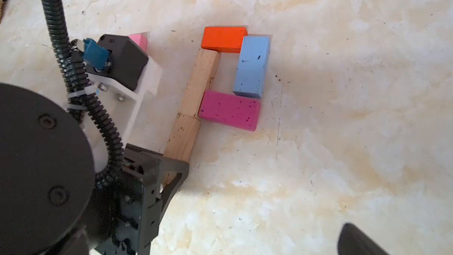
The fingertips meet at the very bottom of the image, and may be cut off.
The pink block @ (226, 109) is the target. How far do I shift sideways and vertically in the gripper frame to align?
right 0.7 in and down 1.5 in
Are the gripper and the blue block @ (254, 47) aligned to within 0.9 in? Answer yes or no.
no
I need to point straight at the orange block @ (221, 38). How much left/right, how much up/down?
right 0.6 in and up 0.6 in
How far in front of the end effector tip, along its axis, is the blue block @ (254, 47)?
around 8.1 in
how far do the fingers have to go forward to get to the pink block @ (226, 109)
around 6.7 in
